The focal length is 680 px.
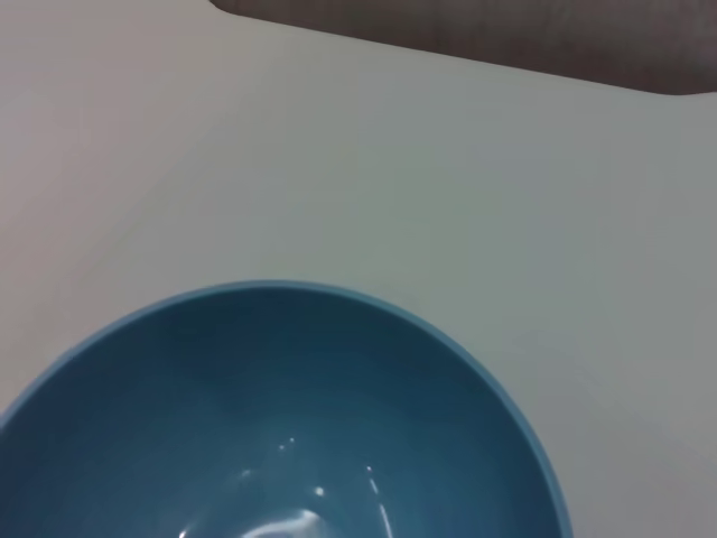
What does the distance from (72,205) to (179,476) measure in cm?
19.3

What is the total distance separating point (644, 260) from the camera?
0.33 meters

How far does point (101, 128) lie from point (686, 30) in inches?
14.73

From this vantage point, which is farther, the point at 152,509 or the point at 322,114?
the point at 322,114

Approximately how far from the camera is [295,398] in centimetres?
25.7

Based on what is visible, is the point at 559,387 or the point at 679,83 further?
the point at 679,83

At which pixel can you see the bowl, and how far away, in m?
(280, 426), 0.258 m

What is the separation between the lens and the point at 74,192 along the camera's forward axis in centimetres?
38.2

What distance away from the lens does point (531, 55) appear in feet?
1.59

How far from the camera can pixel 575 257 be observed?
337 millimetres

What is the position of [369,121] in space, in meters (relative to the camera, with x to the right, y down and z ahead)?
(0.002, -0.094, 0.429)

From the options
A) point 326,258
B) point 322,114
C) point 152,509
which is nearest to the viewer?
point 152,509

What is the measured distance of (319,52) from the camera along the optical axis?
0.49 m

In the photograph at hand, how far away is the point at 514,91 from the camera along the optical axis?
1.478ft

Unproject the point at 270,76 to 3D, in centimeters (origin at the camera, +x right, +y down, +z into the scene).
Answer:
(-6.6, -13.4, 47.2)

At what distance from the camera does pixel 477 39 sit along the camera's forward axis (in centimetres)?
49.5

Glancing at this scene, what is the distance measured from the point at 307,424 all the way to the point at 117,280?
0.440 feet

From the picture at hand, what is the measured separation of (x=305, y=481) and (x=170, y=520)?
0.05m
